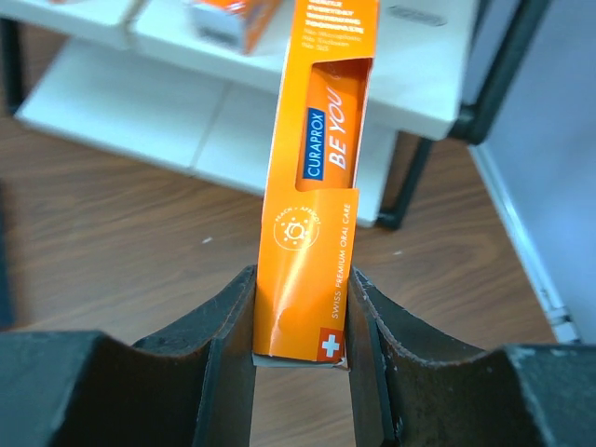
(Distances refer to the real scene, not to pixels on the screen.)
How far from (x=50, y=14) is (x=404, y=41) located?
24.8 centimetres

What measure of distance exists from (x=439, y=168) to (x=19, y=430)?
51.4 centimetres

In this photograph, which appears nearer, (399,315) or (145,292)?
(399,315)

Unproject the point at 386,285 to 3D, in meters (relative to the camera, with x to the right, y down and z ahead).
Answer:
(0.097, 0.067, 0.438)

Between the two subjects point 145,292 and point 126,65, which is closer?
point 145,292

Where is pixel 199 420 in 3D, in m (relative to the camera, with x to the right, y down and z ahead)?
(-0.019, 0.034, 0.065)

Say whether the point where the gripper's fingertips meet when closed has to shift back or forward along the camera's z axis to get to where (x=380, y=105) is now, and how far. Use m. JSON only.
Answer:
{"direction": "forward", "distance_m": 0.092}

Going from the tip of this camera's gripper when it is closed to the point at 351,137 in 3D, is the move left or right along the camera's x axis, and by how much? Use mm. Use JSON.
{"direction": "right", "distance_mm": 20}

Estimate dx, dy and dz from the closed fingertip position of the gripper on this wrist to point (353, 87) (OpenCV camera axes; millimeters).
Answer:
(22, -78, 4)

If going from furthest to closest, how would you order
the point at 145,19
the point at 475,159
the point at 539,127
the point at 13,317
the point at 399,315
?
the point at 475,159 > the point at 539,127 > the point at 13,317 > the point at 145,19 > the point at 399,315

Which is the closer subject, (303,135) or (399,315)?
(399,315)

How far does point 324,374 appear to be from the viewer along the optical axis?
0.404 metres

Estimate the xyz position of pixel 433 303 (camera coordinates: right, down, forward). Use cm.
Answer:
(15.2, 8.8, 43.5)

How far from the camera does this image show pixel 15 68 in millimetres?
441

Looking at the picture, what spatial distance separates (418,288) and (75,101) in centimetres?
48.8

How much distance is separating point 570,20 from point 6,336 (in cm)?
52.1

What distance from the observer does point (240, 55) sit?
24.2cm

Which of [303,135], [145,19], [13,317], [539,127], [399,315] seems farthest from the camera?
[539,127]

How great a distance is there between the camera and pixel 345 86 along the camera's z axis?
0.152m

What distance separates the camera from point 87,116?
454 millimetres

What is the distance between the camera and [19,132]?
47.2 centimetres

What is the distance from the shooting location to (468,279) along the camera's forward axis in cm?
44.6

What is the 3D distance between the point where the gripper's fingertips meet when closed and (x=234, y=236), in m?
0.308

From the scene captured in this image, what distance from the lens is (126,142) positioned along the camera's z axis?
1.464ft

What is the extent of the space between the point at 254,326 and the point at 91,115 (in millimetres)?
454

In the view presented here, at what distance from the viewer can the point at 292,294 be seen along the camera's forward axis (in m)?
0.124

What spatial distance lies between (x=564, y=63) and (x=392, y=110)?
0.298 meters
